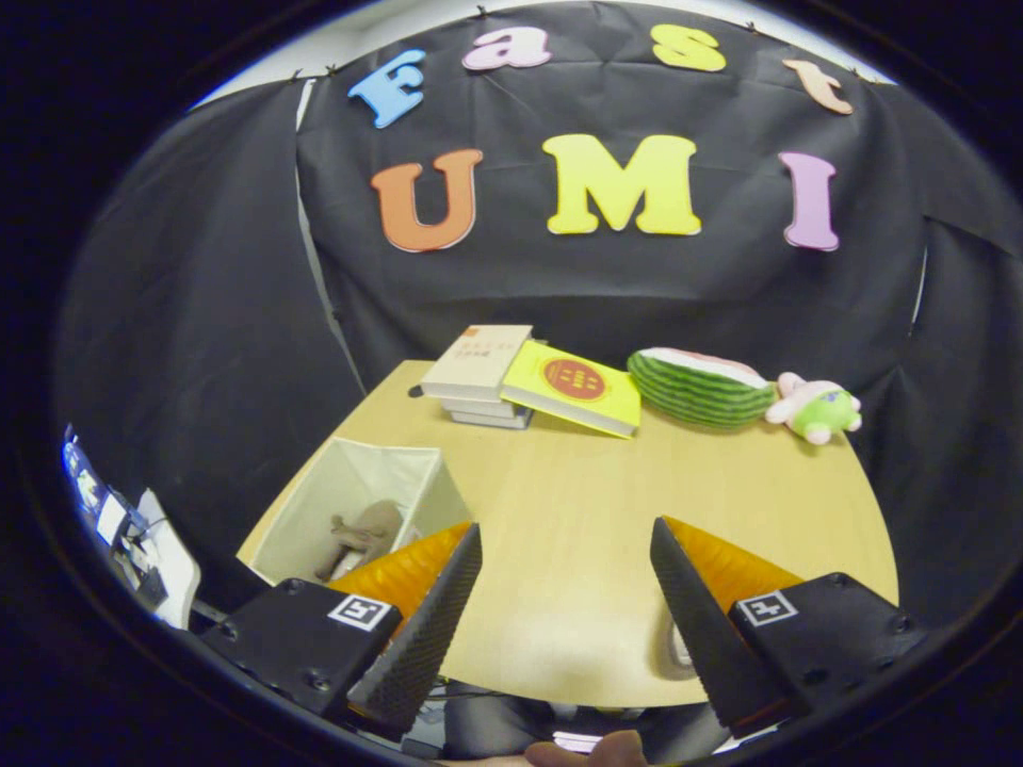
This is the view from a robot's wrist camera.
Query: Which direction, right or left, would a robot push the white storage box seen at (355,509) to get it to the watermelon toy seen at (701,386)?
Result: right
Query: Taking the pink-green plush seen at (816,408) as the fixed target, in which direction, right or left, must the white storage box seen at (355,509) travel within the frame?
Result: right
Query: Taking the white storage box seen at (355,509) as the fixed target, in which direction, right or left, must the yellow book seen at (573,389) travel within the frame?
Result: left
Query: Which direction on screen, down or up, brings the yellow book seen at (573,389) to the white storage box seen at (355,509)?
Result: down
